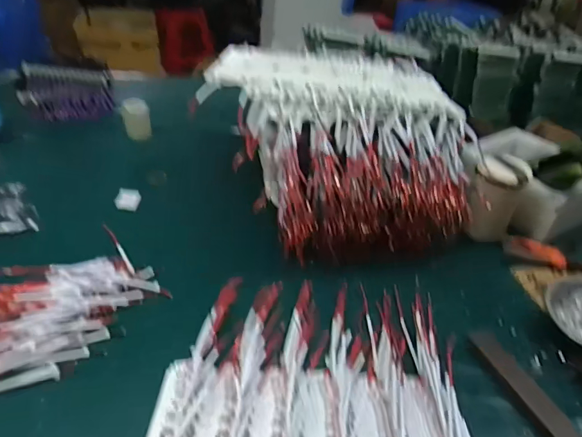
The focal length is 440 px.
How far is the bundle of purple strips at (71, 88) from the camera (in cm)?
99.5
